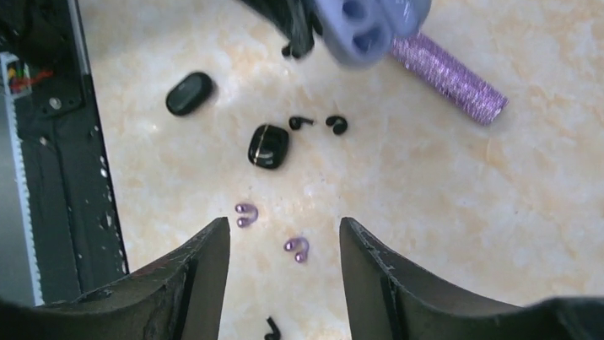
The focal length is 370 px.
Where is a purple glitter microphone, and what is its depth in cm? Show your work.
Pixel: (424, 58)
Opposite edges: (437, 89), (458, 61)
Size in the image = √((458 − 437)² + (89 − 61)²) = 35 px
Physical size ≈ 3.7 cm
Depth = focal length × physical size ÷ size in the image = 370 × 3.7 ÷ 35 = 39.1 cm
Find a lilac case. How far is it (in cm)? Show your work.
Pixel: (372, 3)
Opposite edges: (319, 18), (425, 18)
Size in the image = 425 − 319 = 106 px
Physical size ≈ 4.8 cm
Depth = focal length × physical size ÷ size in the image = 370 × 4.8 ÷ 106 = 16.8 cm
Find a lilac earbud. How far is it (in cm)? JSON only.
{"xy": [298, 242], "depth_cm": 42.9}
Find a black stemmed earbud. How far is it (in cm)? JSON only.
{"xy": [335, 121], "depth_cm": 43.8}
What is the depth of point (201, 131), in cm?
46.7
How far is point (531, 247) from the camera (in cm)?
39.2
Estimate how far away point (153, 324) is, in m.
0.068
